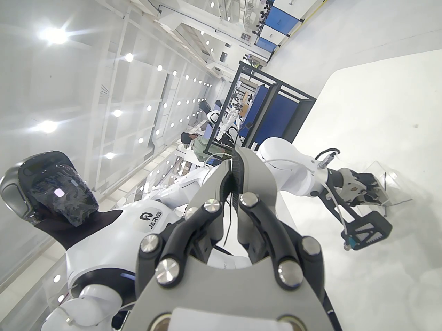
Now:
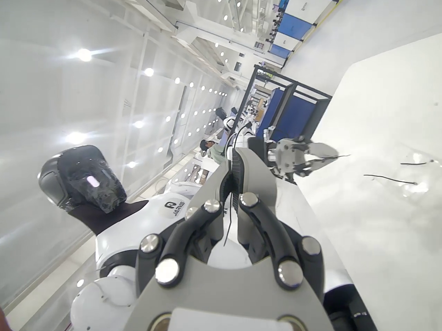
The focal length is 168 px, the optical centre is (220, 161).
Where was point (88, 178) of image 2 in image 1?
[53, 190]
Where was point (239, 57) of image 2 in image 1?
[225, 47]
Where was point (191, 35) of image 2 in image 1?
[175, 21]
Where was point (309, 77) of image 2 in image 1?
[294, 74]
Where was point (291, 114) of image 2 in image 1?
[274, 112]
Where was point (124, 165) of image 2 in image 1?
[101, 156]
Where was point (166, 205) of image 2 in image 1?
[141, 216]
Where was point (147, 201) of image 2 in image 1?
[121, 211]
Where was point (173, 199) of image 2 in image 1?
[149, 209]
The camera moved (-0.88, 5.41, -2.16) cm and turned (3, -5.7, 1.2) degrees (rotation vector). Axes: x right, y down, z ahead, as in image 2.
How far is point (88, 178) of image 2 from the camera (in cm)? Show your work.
Match in image 1: (53, 190)
Lens distortion: too large to triangulate
Depth by eye ≈ 46.7 cm
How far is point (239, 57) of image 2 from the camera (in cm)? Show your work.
Match in image 1: (225, 47)
Lens distortion: small
With the camera's turn undone = (225, 47) rotated by (-3, 5.7, -1.2) degrees = (239, 58)
Parallax in y = 58 - 57 = 1 px, too small to triangulate
Depth by eye ≈ 620.1 cm
